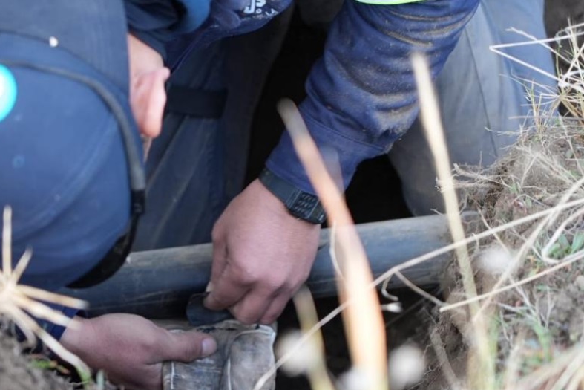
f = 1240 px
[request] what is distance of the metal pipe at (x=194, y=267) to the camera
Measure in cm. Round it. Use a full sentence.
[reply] The estimated depth of the metal pipe at (x=194, y=267) from the camera is 137 centimeters.
